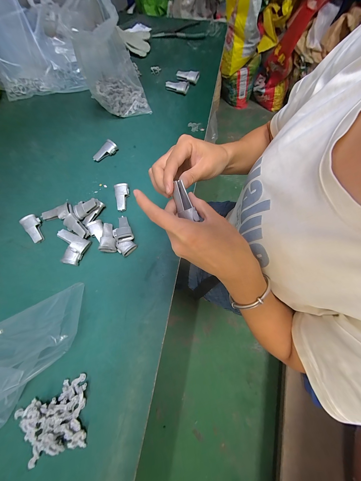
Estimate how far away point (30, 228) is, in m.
0.373
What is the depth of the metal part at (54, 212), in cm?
39.5
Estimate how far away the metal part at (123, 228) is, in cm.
37.7
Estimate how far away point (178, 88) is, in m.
0.495
